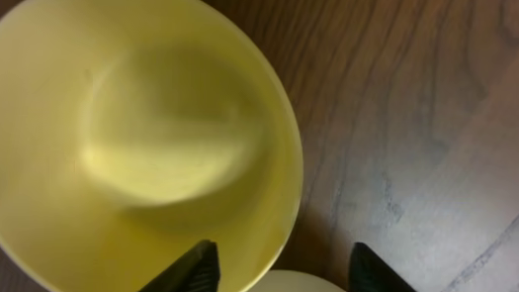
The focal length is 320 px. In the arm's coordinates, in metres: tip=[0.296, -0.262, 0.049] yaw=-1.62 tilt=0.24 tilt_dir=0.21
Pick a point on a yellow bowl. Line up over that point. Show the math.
Yellow bowl: pixel (134, 155)
Where the gripper would land: (285, 224)
Offset right in the image ≈ -0.075 m
Offset up in the image ≈ 0.020 m
Image right, in the arm's axes = (cos(yaw), sin(yaw)) = (cos(-1.62), sin(-1.62)) = (-0.049, -0.999)
Image up, in the arm's axes = (-sin(yaw), cos(yaw)) = (0.999, -0.049)
Move = offset right × image right + offset up × image up = -0.075 × (-0.049, -0.999) + 0.020 × (0.999, -0.049) = (0.024, 0.074) m
New position = tip + move = (0.296, -0.262) + (0.024, 0.074) = (0.320, -0.188) m
Length of the move = √(0.024² + 0.074²) = 0.078 m
Already lined up (within 0.02 m)? 0.078 ≥ 0.02, so no
